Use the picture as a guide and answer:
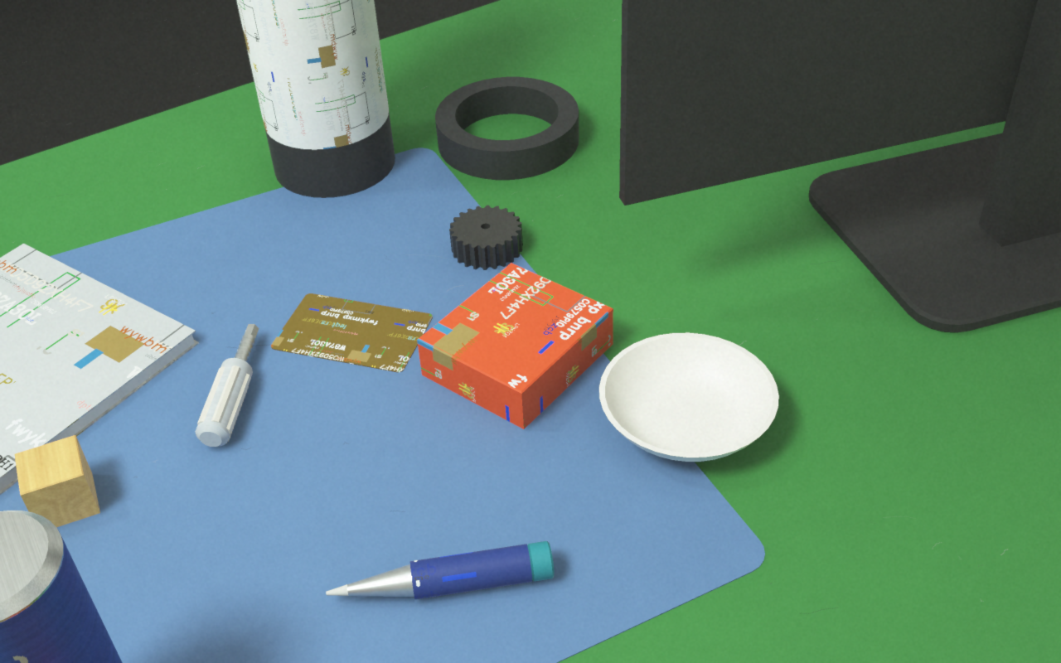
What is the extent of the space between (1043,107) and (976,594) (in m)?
0.290

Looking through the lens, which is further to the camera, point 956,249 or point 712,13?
point 956,249

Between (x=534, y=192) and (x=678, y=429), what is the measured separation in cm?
25.0

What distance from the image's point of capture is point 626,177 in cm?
63.8

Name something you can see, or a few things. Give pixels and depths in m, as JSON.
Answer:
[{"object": "block", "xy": [57, 481], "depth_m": 0.584}]

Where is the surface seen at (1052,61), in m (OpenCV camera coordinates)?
(0.291, -0.150, 0.648)

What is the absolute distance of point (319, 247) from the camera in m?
0.775

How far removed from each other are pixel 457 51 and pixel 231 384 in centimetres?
43.1

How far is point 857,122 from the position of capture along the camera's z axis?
2.181 ft

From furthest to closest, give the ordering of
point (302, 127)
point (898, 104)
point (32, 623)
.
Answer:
point (302, 127) > point (898, 104) > point (32, 623)

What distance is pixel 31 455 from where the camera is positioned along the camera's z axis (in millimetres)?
598

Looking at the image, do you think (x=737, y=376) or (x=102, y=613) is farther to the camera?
(x=737, y=376)

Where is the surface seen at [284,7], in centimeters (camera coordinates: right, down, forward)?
(-15.3, -20.2, 72.3)

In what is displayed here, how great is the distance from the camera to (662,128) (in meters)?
0.625

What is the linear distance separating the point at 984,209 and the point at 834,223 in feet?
0.304

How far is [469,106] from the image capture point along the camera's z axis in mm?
875

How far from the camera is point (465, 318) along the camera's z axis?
2.194ft

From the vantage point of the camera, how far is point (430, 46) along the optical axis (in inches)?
38.69
